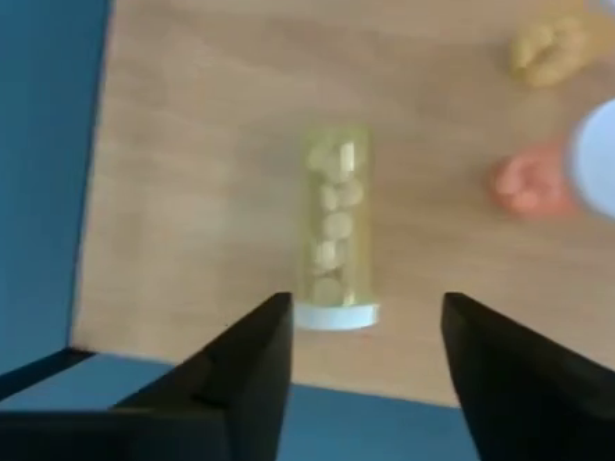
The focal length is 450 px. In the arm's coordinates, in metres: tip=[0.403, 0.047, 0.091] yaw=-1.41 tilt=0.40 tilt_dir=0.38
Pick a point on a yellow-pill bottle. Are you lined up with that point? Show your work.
Yellow-pill bottle: at (336, 229)
Where the gripper would land: (378, 296)
Offset right in the image ≈ -0.014 m
Offset up in the image ≈ 0.024 m
Image right, in the arm's axes = (cos(yaw), sin(yaw)) = (cos(-1.41), sin(-1.41)) = (0.160, -0.987)
Image up, in the arm's axes = (-sin(yaw), cos(yaw)) = (0.987, 0.160)
Move = offset right × image right + offset up × image up = -0.014 × (0.160, -0.987) + 0.024 × (0.987, 0.160) = (0.021, 0.018) m
Target = tip + move = (0.403, 0.047) + (0.021, 0.018) = (0.424, 0.065) m
Distance to move = √(0.021² + 0.018²) = 0.028 m
Lined up (within 0.02 m)? 0.028 ≥ 0.02, so no
